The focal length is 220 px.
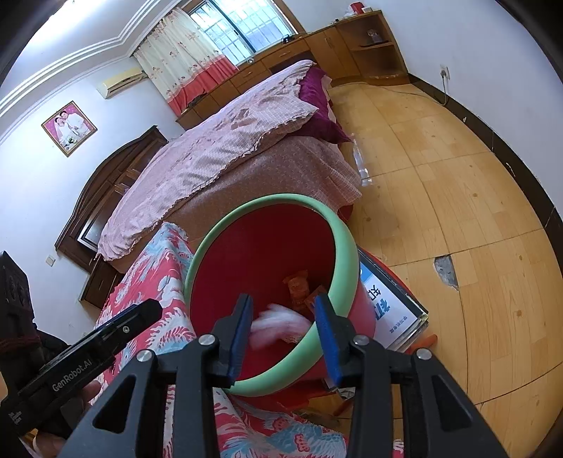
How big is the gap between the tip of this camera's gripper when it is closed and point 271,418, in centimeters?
17.8

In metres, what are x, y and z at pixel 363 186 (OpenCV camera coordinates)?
(0.383, -0.276, 0.948)

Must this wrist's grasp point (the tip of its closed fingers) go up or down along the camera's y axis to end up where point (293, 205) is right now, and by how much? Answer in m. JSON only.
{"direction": "up", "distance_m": 0.085}

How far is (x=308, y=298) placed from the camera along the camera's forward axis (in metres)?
0.41

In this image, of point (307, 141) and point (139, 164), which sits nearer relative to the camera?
point (307, 141)

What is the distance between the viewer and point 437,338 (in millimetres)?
455

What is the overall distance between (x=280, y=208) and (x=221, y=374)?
23.9 centimetres

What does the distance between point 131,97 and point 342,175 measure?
337.1cm

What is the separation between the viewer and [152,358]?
0.204ft

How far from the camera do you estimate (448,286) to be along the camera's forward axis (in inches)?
20.28

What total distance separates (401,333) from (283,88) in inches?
43.96

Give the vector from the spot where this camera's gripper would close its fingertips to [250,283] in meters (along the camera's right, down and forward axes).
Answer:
(-0.058, 0.032, 0.246)

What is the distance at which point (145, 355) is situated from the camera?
6.3cm

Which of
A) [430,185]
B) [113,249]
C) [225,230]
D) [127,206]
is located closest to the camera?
[225,230]

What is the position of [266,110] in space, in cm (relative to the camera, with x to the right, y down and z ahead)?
(-5.3, -43.6, 60.2)

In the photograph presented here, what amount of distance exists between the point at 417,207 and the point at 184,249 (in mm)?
817

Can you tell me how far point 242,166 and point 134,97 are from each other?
3.15m

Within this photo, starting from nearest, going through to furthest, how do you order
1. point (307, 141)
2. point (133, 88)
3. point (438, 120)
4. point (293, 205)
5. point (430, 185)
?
point (293, 205)
point (307, 141)
point (430, 185)
point (438, 120)
point (133, 88)

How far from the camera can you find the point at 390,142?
1028mm

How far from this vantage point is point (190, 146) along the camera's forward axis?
139.1 cm

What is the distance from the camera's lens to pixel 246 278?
0.37 meters

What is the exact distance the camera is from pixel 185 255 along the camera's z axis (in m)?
0.38

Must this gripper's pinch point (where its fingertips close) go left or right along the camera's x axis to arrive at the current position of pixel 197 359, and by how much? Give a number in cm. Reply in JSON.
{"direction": "left", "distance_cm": 3.1}

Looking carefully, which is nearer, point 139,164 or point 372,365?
point 372,365

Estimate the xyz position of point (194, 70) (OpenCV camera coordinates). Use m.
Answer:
(-1.283, -2.544, 2.199)

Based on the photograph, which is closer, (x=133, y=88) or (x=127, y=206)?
(x=127, y=206)

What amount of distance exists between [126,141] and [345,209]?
2.83 m
